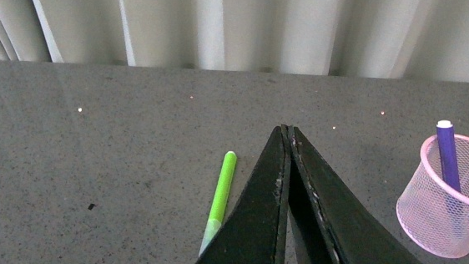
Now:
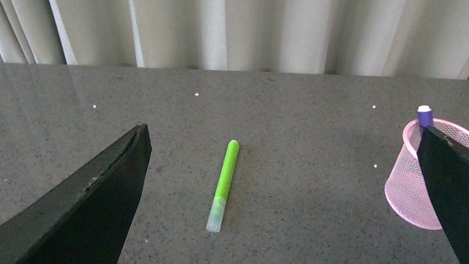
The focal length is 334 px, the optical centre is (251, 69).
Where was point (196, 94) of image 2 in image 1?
[191, 97]
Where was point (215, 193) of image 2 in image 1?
[210, 214]
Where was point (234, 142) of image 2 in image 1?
[232, 153]
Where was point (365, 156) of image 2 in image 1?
[374, 170]
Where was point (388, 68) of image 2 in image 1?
[397, 69]
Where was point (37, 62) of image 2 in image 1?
[20, 59]
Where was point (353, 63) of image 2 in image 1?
[360, 64]
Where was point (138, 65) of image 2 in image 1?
[129, 64]
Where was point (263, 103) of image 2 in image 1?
[263, 107]
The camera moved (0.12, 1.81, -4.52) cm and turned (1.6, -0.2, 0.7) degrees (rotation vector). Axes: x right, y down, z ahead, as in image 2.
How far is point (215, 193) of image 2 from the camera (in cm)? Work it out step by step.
Match in image 1: (210, 214)
Lens distortion: small
Corrected for the turn = (210, 214) rotated by (-1.6, 0.2, -0.7) degrees = (213, 226)
Parallax in y = 226 - 193 = 33 px
Pixels from centre = 226 - 69 = 157 px
Depth = (focal length * move down - pixels from centre * move ahead) / parallax = (334 * 1.81 - 157 * (-4.52)) / 33 = (604.54 - (-709.64)) / 33 = 1314.18 / 33 = 39.8 cm
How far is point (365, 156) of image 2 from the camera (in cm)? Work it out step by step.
Match in image 1: (374, 170)
Lens distortion: small
Corrected for the turn = (374, 170) rotated by (-1.6, 0.2, -0.7) degrees = (378, 179)
Parallax in y = 179 - 156 = 23 px
Pixels from centre = 179 - 69 = 110 px
Depth = (focal length * move down - pixels from centre * move ahead) / parallax = (334 * 1.81 - 110 * (-4.52)) / 23 = (604.54 - (-497.2)) / 23 = 1101.74 / 23 = 47.9 cm
